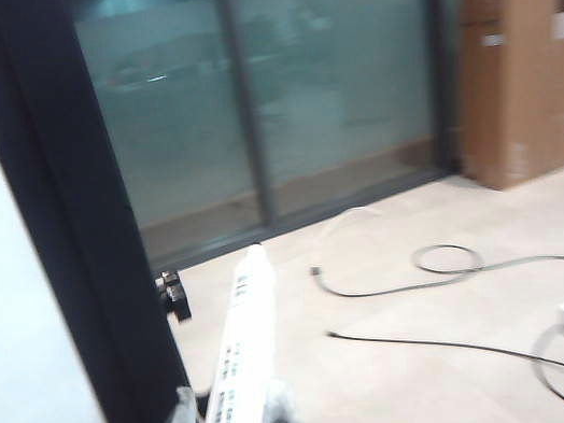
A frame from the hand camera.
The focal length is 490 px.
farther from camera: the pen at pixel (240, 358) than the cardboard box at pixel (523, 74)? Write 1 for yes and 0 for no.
0
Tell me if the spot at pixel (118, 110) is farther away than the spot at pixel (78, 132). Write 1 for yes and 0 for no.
1
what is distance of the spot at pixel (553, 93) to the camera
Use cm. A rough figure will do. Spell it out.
two hundred forty-three centimetres
